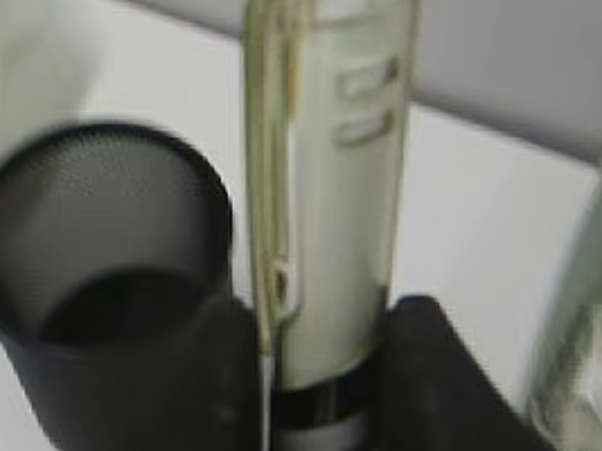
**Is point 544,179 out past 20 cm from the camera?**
yes

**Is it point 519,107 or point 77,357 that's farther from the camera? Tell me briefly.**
Probably point 519,107.

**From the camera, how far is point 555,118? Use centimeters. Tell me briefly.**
Approximately 46.6 cm.

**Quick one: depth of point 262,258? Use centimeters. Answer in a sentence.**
Point 262,258 sits about 10.7 cm away.

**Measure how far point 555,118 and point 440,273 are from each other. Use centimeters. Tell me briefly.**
About 8.9 cm.

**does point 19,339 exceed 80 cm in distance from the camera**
no

